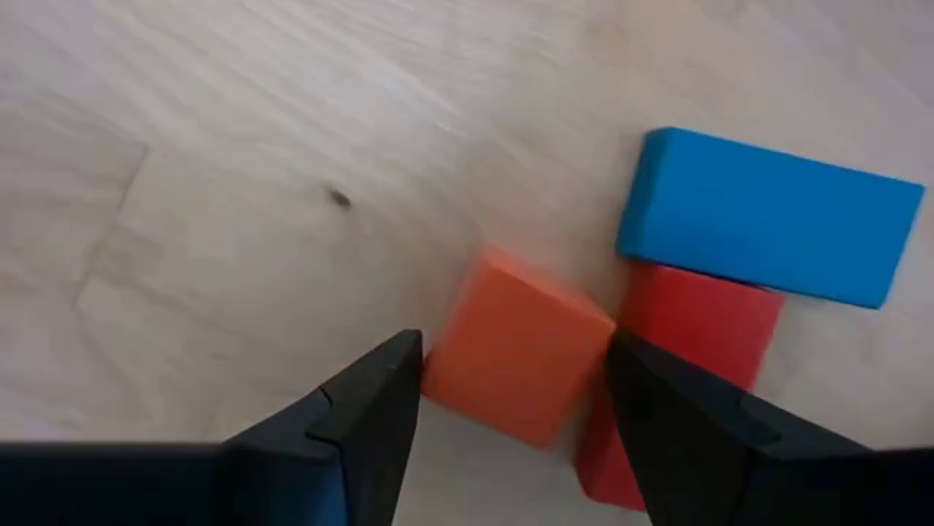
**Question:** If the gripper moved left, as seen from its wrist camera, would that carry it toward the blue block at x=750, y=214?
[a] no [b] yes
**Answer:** a

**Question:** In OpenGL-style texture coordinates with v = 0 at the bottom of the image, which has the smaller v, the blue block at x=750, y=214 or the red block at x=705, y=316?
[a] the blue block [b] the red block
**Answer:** b

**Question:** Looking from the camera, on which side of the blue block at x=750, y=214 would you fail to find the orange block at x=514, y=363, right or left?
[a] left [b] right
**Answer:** b

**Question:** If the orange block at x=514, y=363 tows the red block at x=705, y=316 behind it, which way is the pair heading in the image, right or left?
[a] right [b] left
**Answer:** b

